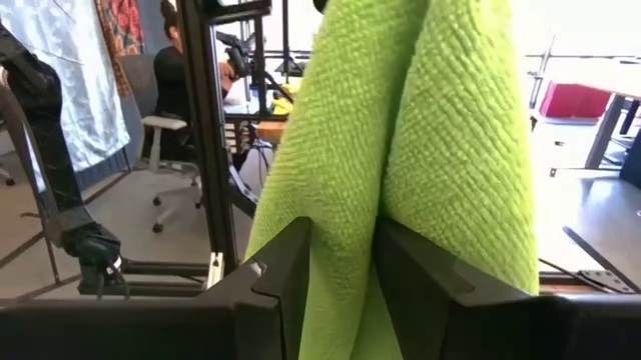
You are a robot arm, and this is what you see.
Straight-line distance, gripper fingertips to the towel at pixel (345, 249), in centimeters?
approximately 1.0 centimeters
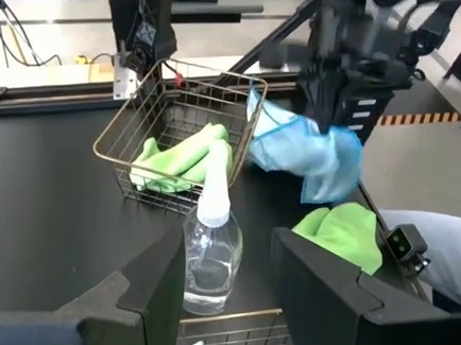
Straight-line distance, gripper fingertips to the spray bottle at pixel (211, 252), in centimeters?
approximately 27.1 centimeters
